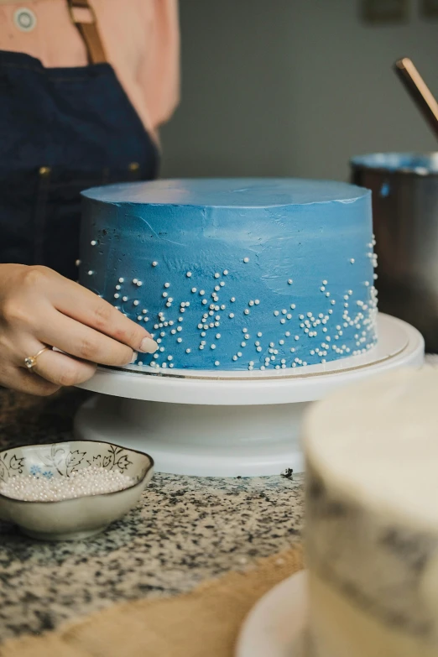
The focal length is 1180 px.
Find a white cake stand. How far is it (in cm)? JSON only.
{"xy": [228, 408], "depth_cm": 90.3}
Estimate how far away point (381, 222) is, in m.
1.102
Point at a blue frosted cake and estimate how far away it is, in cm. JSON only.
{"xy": [236, 269], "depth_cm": 89.5}
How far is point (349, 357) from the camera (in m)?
0.936
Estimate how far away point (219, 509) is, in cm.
83.8
